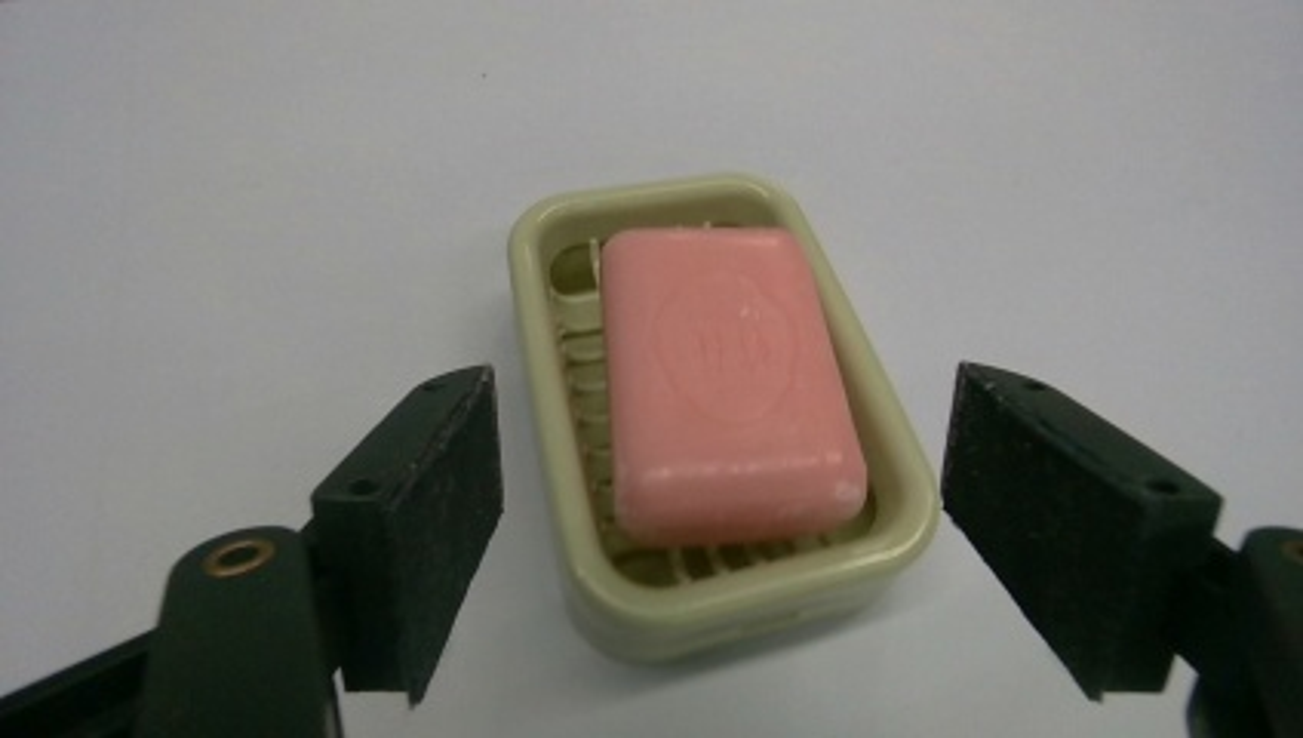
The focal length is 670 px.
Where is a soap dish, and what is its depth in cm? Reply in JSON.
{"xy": [662, 604], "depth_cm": 13.3}
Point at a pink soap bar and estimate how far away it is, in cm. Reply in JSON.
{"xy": [736, 447], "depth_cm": 13.7}
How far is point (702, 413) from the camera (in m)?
0.140
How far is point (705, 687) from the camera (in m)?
0.154
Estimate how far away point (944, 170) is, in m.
0.252
